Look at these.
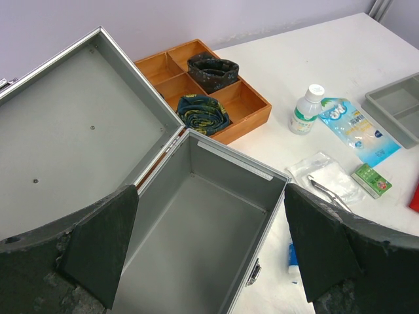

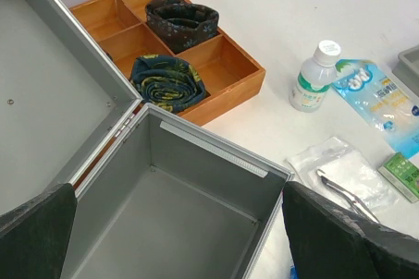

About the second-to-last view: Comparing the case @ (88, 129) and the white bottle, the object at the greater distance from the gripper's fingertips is the white bottle.
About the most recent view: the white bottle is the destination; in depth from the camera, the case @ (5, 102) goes farther
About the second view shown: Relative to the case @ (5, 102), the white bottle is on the right in the image.
